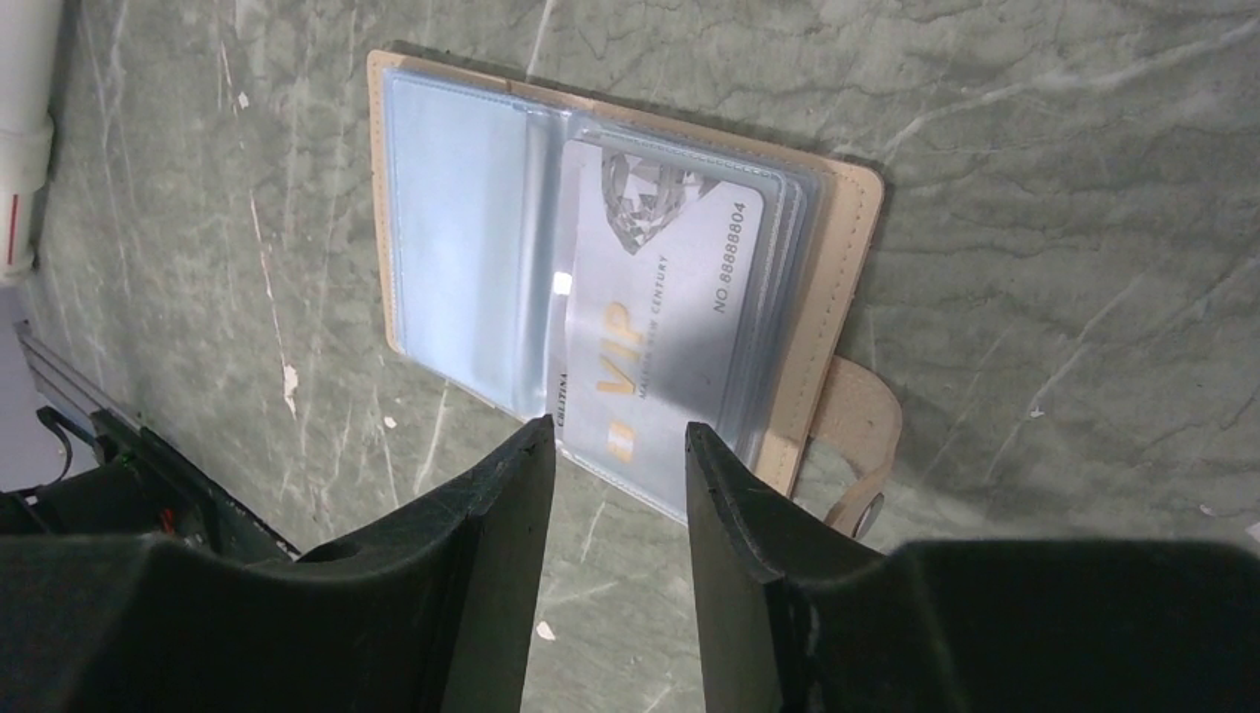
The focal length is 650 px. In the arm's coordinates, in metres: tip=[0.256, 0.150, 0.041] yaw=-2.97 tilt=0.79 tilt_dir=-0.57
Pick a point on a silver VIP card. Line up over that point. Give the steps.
Silver VIP card: pixel (654, 312)
Going straight down, the gripper lands at: (663, 406)
Error right in the image ≈ -0.003 m
Error up in the image ≈ 0.024 m
Image right, in the arm's axes = (cos(yaw), sin(yaw)) = (cos(-2.97), sin(-2.97)) = (-0.985, -0.171)
Image up, in the arm's axes = (-sin(yaw), cos(yaw)) = (0.171, -0.985)
Move = error right · image right + error up · image up = -0.003 · (-0.985, -0.171) + 0.024 · (0.171, -0.985) = (0.007, -0.023) m
Goal = tip + move = (0.256, 0.150) + (0.007, -0.023) = (0.263, 0.127) m
Length of the move = √(0.007² + (-0.023)²) = 0.024 m
Already lined up (within 0.02 m)? 0.024 ≥ 0.02, so no
